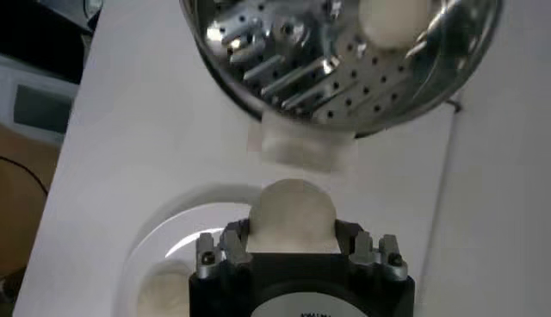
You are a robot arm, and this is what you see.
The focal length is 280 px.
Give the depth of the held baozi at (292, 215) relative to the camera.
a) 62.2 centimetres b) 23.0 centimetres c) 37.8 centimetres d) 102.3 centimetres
b)
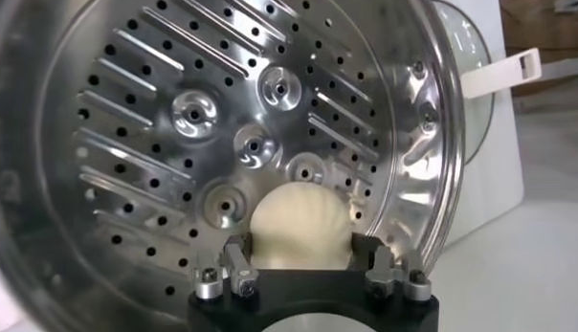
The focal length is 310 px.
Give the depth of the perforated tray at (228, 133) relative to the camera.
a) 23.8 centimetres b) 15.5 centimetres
a)
